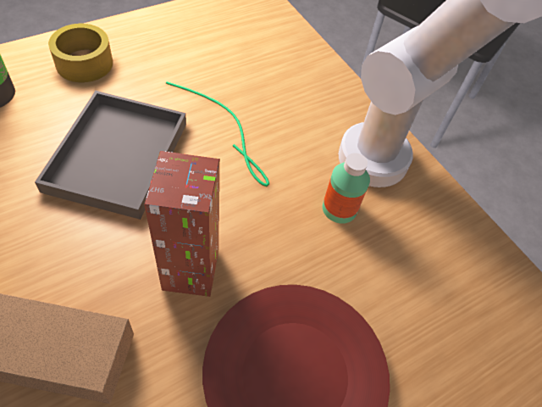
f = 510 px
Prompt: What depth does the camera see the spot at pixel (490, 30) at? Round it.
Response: It's 21 inches away.

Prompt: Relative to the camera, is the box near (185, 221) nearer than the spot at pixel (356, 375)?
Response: yep

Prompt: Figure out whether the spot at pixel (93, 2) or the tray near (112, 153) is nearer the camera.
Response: The nearer one is the tray near (112, 153).

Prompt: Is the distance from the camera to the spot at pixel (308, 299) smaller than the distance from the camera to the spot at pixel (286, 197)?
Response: yep

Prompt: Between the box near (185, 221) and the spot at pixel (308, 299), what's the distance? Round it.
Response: I'd say 9 inches.

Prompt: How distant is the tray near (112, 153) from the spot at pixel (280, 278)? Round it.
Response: About 13 inches, straight-line.

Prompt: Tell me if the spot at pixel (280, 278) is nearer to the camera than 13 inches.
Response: nope

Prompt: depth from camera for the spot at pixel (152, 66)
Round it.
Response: About 36 inches from the camera.

